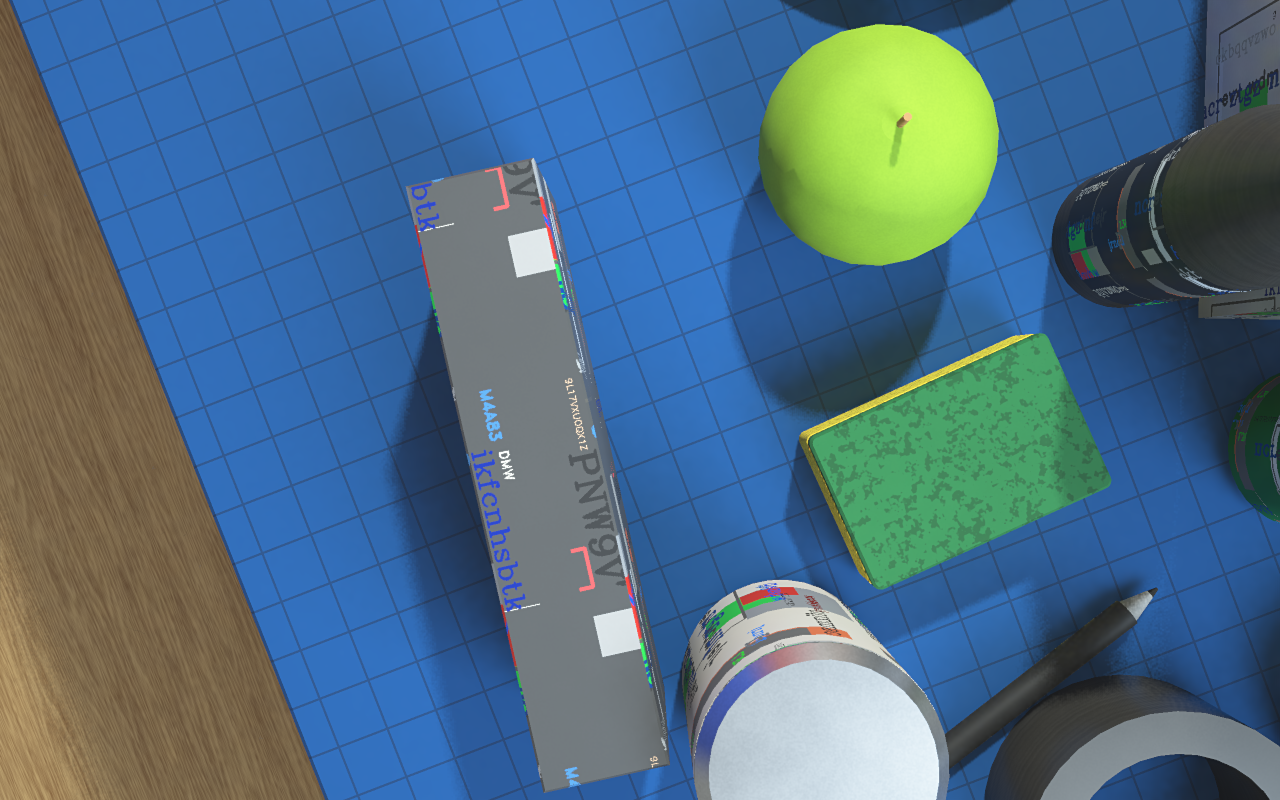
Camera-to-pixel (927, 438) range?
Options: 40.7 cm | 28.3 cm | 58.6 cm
40.7 cm
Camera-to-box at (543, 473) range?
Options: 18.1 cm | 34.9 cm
34.9 cm
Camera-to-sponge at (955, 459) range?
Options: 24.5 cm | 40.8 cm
40.8 cm
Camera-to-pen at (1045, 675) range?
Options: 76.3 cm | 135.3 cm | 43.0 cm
43.0 cm
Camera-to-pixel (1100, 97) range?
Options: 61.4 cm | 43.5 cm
43.5 cm
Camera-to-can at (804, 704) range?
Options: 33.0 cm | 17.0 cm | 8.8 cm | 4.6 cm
33.0 cm
